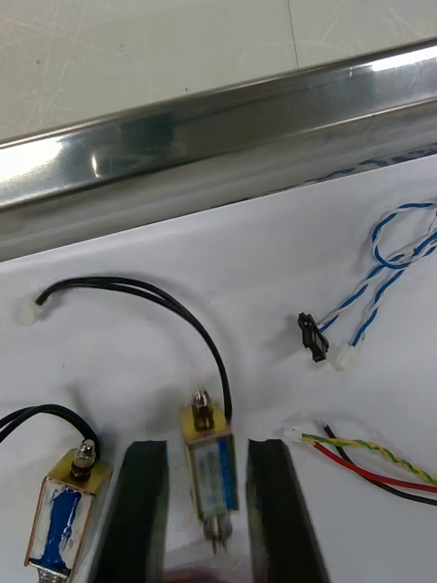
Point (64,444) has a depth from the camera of 10.9 cm.
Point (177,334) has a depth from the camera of 10.6 cm.
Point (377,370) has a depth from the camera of 12.1 cm.
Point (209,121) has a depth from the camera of 6.8 cm.
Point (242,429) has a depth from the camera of 11.7 cm.
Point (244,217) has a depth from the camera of 10.2 cm.
